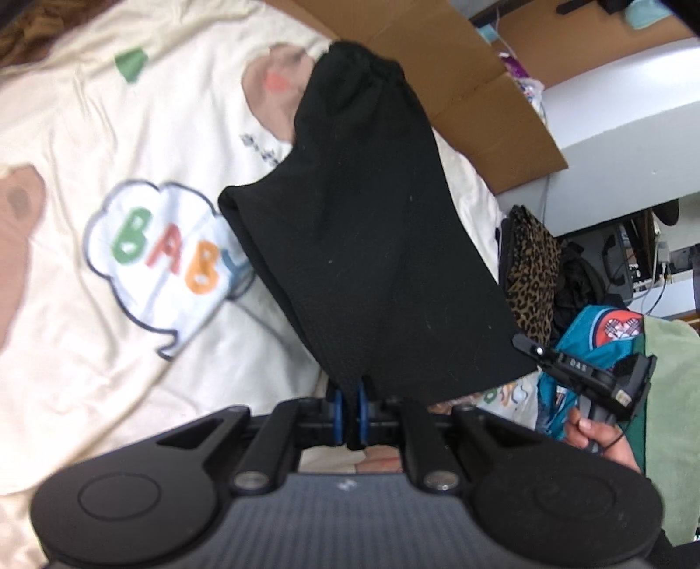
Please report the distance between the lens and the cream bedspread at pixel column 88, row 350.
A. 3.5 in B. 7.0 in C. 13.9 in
B. 7.0 in
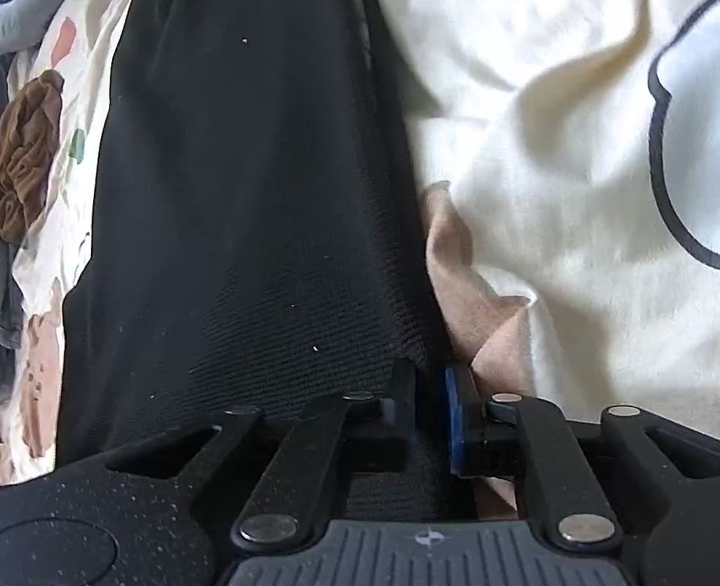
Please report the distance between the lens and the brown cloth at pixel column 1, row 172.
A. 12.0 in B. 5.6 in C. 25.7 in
C. 25.7 in
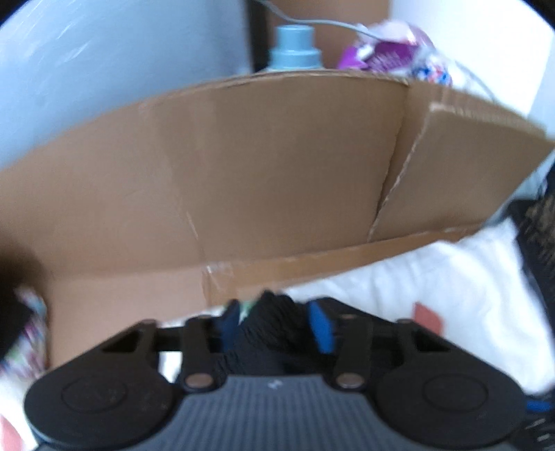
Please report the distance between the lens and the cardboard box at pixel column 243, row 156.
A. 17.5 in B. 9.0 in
B. 9.0 in
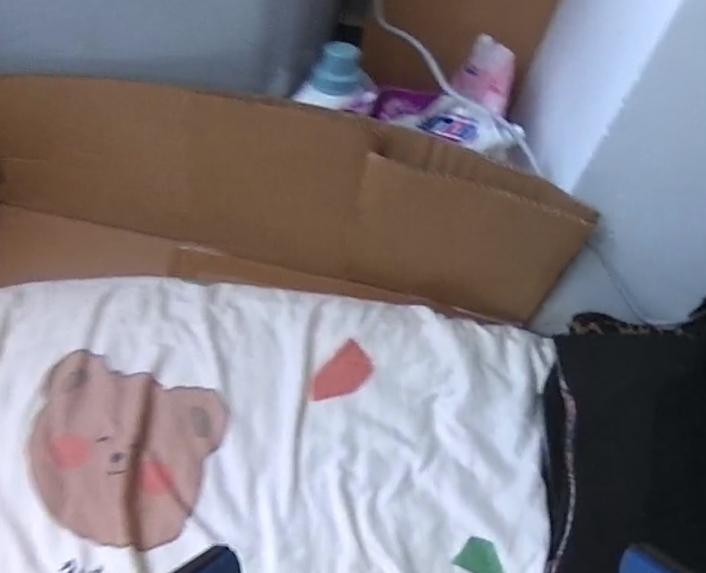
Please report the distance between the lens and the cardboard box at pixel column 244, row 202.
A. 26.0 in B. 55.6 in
A. 26.0 in
